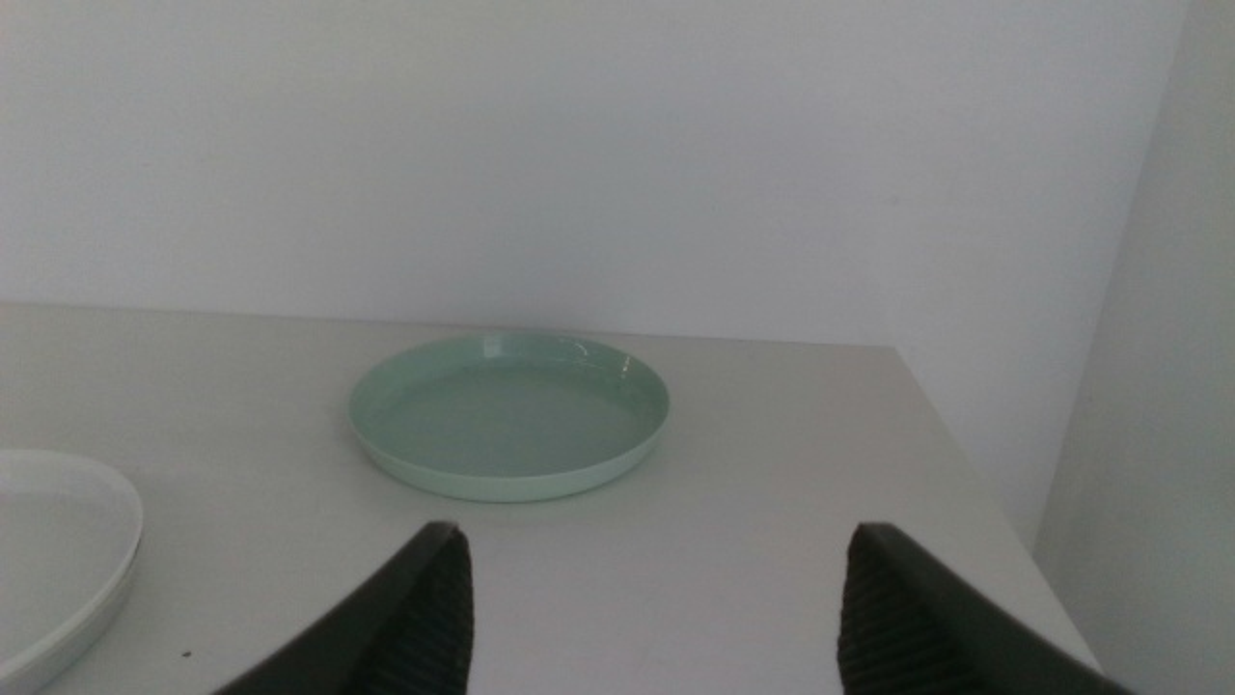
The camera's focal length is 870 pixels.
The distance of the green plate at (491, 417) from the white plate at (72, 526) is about 22 cm.
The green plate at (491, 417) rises 2 cm from the work surface.
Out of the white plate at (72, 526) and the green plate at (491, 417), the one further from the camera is the green plate.
